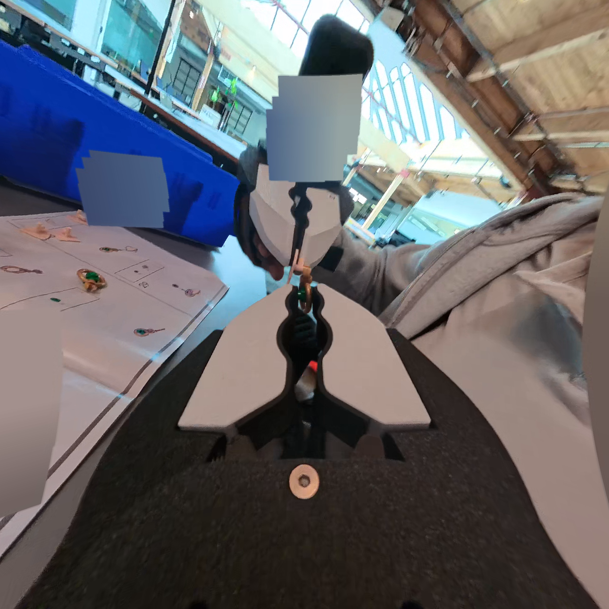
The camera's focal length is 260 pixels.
The green stud at (92, 277) — depth?
0.202 metres
What's the camera depth reading for the open instruction sheet at (138, 316)?
0.203 metres
Along the viewing direction, how far away is the spot at pixel (527, 107)?
3.340 metres
Tell me how far into the scene the spot at pixel (112, 26) sits, measured from the camera.
4.207 metres
